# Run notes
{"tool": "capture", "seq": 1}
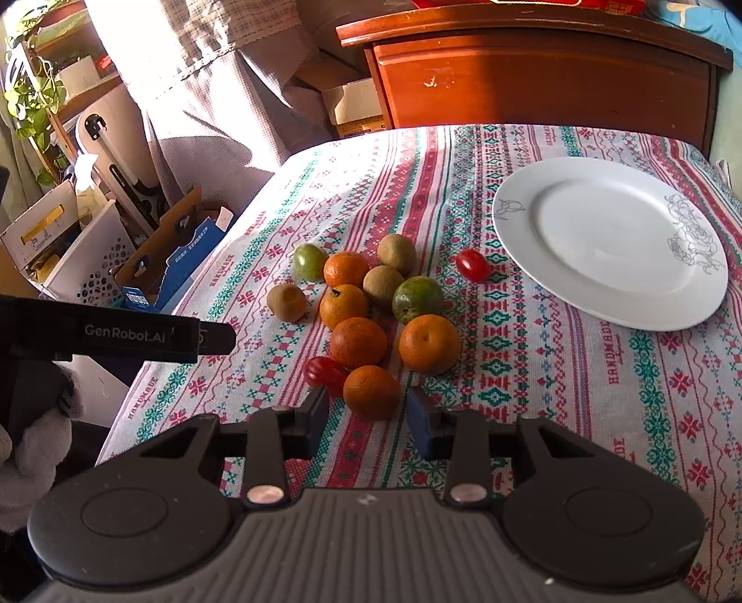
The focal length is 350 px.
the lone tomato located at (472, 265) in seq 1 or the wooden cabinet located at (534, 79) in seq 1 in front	lone tomato
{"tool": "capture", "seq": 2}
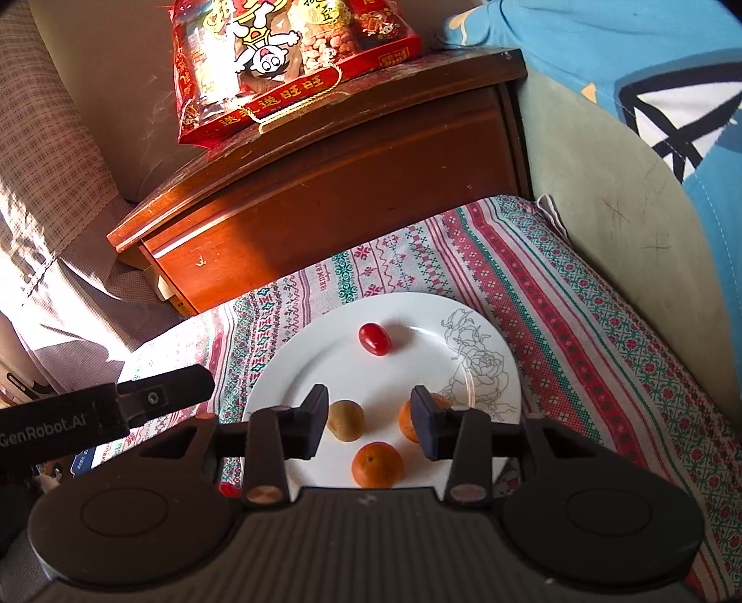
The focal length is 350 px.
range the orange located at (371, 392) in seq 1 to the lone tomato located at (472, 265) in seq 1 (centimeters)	11.6
